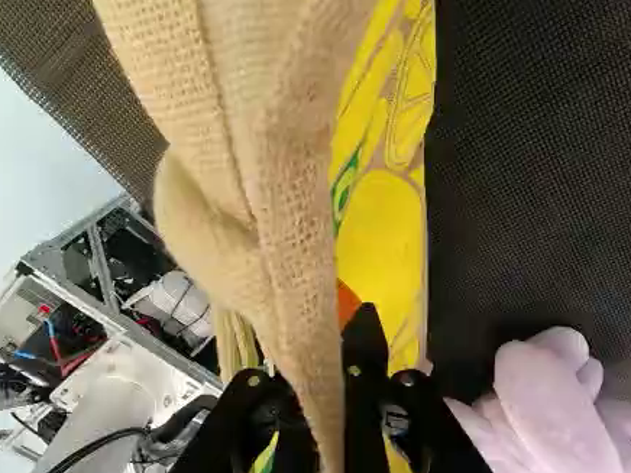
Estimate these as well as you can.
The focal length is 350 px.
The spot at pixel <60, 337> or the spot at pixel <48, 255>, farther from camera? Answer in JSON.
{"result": "spot at pixel <60, 337>"}
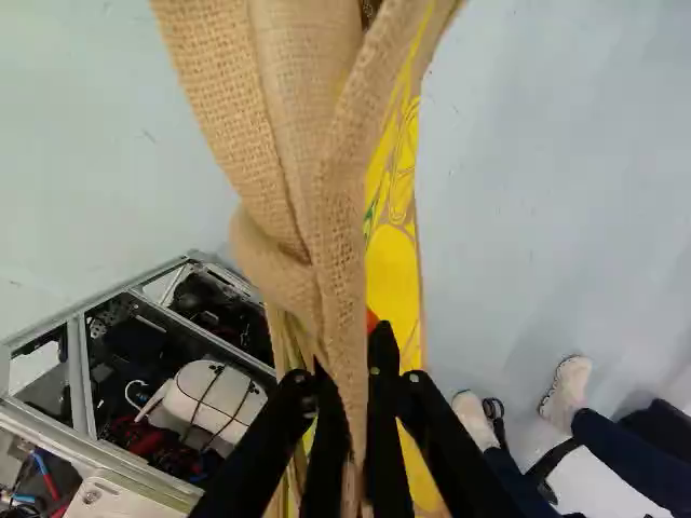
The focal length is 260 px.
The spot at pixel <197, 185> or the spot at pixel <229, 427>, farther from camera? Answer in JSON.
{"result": "spot at pixel <197, 185>"}
